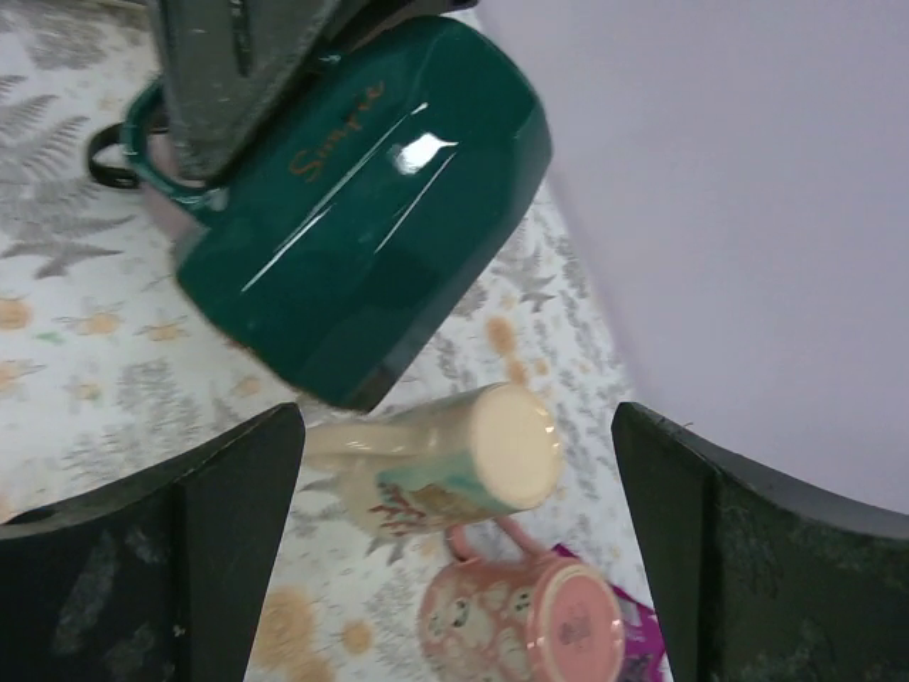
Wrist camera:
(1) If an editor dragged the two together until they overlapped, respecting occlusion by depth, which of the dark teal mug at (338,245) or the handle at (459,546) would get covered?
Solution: the handle
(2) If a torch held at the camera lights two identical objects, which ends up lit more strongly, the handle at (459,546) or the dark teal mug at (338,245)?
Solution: the dark teal mug
